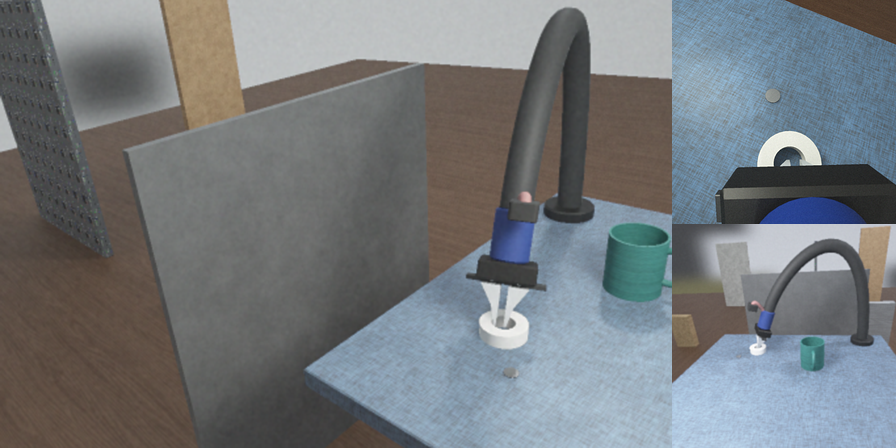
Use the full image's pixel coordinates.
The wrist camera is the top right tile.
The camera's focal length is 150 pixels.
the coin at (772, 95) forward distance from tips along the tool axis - 3.6 cm
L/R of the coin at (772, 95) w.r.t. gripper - left
